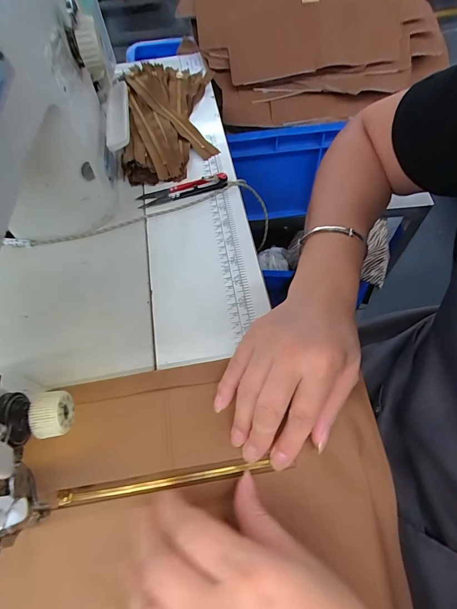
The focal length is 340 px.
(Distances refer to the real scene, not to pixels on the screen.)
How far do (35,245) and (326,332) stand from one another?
31.2 centimetres

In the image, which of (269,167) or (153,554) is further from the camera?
(269,167)

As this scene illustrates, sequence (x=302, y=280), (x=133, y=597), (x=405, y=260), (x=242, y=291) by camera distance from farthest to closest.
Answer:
1. (x=405, y=260)
2. (x=242, y=291)
3. (x=302, y=280)
4. (x=133, y=597)

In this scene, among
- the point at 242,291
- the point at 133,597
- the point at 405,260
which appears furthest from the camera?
the point at 405,260

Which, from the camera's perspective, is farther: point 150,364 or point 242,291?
point 242,291

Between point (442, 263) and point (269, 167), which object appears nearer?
point (269, 167)

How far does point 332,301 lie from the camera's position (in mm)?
267

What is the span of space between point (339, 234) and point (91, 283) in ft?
0.804

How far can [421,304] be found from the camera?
89.8cm

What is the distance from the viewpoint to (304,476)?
24.9cm

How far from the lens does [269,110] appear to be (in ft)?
1.864

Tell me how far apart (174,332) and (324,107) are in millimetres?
480

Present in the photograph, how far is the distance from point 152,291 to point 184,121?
0.252m

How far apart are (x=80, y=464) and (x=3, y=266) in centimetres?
22.1

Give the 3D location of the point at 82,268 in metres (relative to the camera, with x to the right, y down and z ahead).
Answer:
(-0.151, -0.038, 0.350)

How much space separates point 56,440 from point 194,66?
1.771 feet

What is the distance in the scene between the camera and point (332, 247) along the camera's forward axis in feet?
0.981

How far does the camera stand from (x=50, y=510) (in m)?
0.241

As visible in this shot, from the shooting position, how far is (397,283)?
0.891m

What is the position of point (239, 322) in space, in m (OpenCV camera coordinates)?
(0.011, 0.016, 0.312)

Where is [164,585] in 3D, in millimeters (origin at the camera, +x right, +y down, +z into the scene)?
(-32, 140, 168)

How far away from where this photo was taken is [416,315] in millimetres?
470

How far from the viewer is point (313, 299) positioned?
266 millimetres
